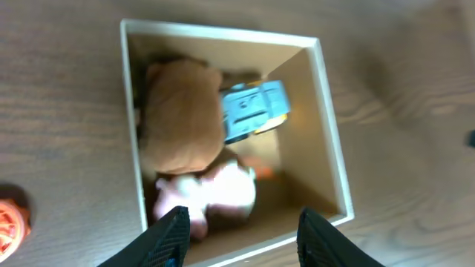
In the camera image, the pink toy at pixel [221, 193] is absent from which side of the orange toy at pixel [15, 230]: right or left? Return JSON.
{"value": "left"}
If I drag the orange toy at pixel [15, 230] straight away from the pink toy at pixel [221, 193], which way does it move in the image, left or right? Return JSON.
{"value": "left"}
